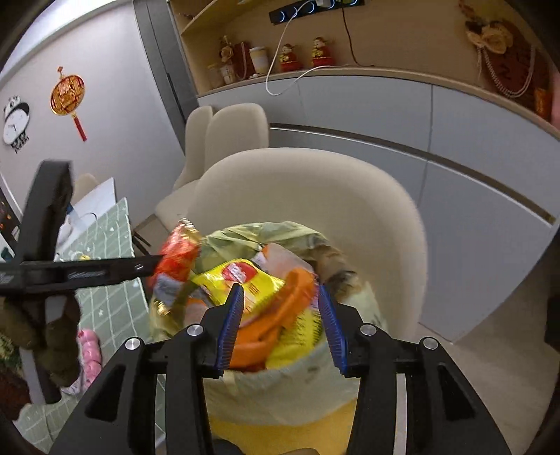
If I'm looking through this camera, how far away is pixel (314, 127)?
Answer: about 65.8 centimeters
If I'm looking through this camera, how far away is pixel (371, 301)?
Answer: about 18.2 centimeters
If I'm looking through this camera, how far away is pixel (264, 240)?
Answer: about 29.6 centimeters
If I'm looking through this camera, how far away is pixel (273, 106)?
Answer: about 71.2 centimeters
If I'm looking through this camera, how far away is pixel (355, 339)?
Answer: about 7.4 centimeters
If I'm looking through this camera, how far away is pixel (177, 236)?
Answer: about 18.3 centimeters
